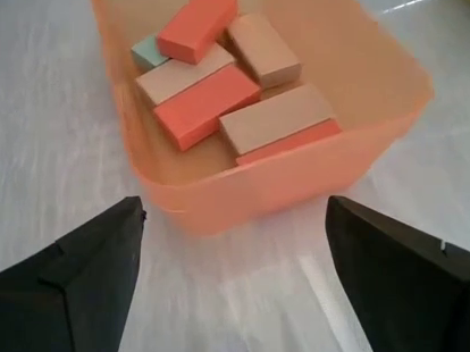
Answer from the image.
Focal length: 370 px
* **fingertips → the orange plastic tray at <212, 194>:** 3.6 centimetres.
